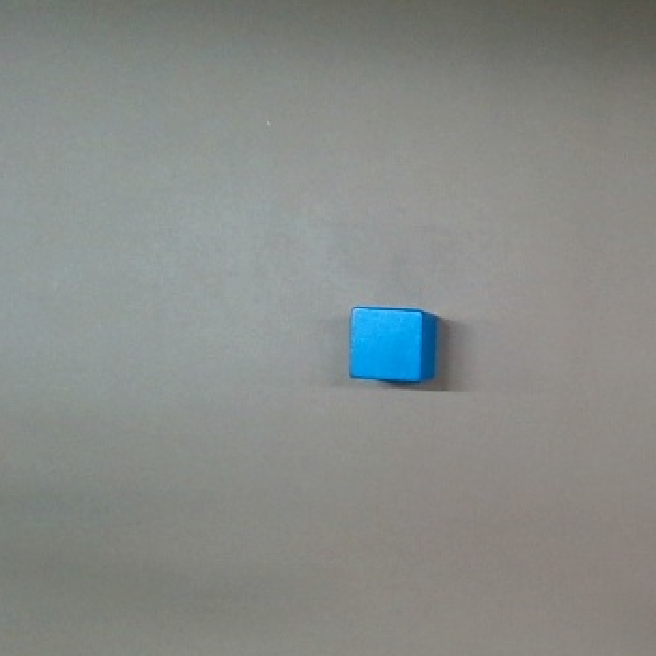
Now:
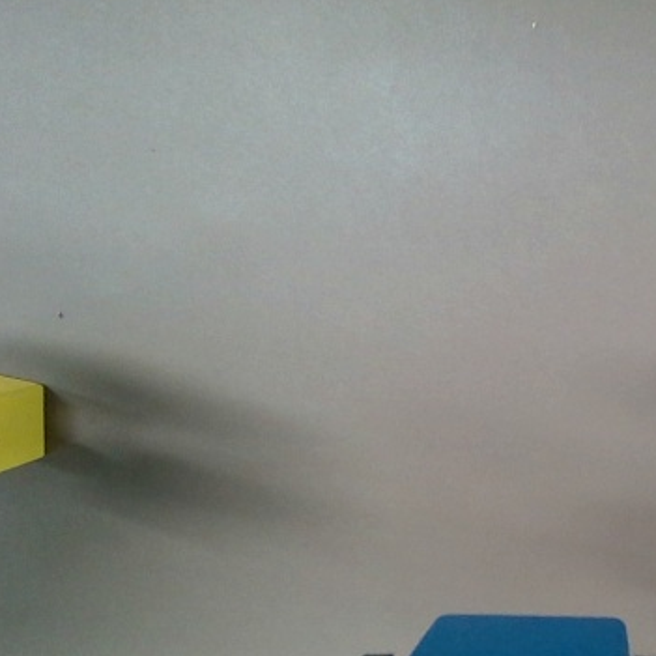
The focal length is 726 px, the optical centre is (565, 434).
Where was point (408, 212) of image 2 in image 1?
[191, 268]
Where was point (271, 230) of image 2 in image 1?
[90, 294]
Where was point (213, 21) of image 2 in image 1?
[36, 149]
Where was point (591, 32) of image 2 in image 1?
[307, 129]
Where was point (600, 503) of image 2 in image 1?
[365, 475]
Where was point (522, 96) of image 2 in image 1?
[264, 177]
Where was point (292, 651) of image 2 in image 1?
[131, 643]
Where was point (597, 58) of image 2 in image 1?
[313, 146]
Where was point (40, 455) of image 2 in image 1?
out of view
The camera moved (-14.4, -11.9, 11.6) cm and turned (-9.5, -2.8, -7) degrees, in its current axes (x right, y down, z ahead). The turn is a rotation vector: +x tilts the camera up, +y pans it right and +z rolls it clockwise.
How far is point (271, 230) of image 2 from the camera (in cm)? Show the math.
Match in image 1: (90, 294)
Lens distortion: too large to triangulate
Depth by eye ≈ 41.4 cm
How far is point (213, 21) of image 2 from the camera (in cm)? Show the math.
Match in image 1: (36, 149)
Lens distortion: too large to triangulate
Depth by eye ≈ 38.8 cm
